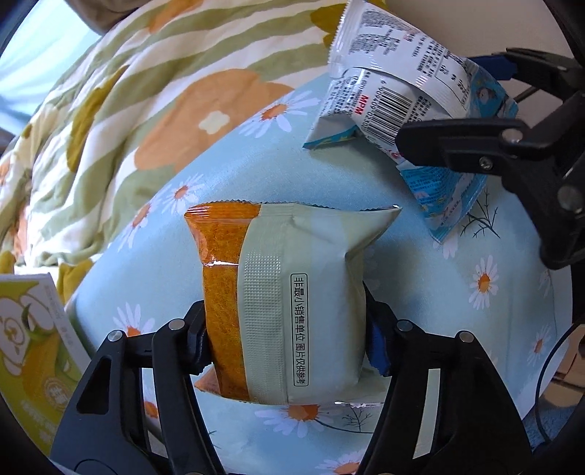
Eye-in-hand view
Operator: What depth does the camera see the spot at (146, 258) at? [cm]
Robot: 13 centimetres
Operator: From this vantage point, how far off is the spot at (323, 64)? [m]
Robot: 0.33 metres
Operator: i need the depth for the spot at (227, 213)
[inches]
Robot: 3 inches
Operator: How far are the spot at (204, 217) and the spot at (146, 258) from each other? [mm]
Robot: 77 millimetres
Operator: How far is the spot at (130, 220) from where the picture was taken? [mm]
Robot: 279 millimetres
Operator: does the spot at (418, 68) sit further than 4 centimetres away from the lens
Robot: Yes
